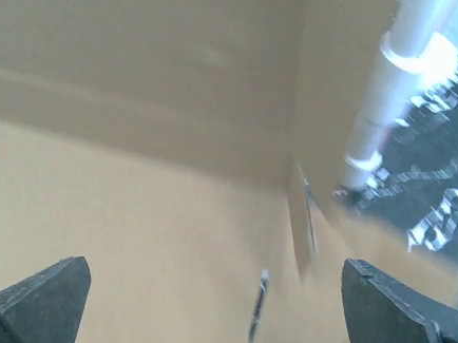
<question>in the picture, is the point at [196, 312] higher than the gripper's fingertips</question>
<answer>no</answer>
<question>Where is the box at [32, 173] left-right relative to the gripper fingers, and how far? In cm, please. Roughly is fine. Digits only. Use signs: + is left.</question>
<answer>16</answer>
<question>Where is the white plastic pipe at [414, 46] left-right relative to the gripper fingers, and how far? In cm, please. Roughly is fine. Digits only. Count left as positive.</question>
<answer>-12</answer>
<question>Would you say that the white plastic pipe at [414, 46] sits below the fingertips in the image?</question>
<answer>no</answer>
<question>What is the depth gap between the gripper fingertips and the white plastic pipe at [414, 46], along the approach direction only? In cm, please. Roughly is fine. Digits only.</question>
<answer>18</answer>
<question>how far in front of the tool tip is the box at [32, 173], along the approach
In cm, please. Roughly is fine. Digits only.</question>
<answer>20</answer>
